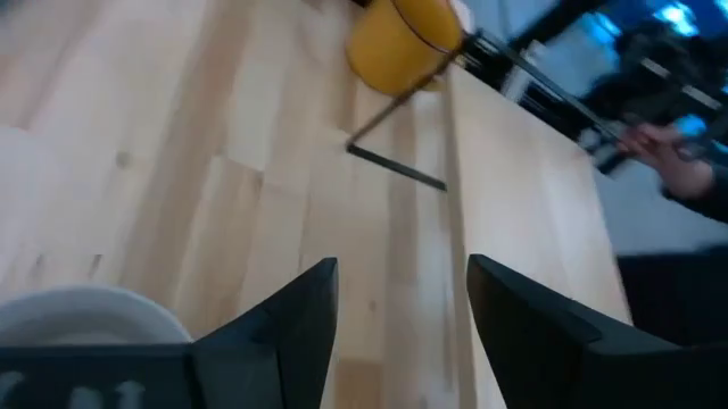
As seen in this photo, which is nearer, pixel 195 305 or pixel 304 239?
pixel 195 305

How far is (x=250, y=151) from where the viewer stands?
0.326 m

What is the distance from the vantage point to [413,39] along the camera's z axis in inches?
15.03

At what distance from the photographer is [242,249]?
0.292 m

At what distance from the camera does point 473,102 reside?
281mm

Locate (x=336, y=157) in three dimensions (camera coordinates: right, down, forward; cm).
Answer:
(-3.2, -5.3, 38.1)

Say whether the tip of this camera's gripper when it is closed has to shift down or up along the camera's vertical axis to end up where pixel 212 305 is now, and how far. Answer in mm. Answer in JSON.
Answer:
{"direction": "down", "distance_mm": 51}

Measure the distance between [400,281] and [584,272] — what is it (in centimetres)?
16.3

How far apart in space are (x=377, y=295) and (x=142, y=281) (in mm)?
194

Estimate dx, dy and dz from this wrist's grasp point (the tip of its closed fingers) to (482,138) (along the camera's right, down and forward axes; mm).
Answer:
(74, -71, 161)

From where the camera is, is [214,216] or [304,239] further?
[304,239]

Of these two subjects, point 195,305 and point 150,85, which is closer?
point 195,305

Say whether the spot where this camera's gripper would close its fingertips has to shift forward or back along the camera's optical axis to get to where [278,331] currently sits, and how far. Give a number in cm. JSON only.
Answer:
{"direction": "back", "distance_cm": 4.7}

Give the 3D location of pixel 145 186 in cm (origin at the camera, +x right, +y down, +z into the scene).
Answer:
(-16.2, -1.6, 26.6)

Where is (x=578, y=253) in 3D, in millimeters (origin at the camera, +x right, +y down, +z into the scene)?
(167, 36, 290)

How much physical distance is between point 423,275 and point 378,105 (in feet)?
0.688

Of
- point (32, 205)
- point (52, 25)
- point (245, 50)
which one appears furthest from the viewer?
point (245, 50)

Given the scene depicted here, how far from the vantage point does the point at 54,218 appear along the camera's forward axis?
0.230 m

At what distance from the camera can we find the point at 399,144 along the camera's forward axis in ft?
1.460

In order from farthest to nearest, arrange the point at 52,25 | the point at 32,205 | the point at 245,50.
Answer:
the point at 245,50 > the point at 52,25 > the point at 32,205

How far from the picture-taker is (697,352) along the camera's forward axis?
3.9 cm

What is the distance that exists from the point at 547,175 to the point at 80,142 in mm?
354

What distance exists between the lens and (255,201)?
0.313 meters

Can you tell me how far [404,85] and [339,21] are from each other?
0.119m

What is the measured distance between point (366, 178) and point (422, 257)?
10.4cm

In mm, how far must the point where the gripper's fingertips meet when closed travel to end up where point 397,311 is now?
261

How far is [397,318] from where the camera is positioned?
0.354m
